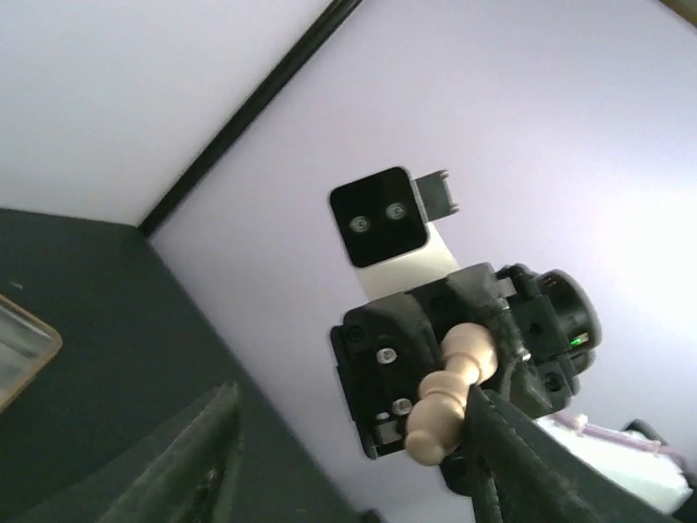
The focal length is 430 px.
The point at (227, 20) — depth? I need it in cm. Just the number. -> 68.0
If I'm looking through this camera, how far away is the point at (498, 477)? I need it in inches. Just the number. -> 3.0
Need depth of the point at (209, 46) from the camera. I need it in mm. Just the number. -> 695
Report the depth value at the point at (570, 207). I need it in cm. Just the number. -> 71.1
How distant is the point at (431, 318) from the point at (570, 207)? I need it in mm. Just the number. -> 630
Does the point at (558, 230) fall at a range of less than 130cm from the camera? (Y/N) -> Y
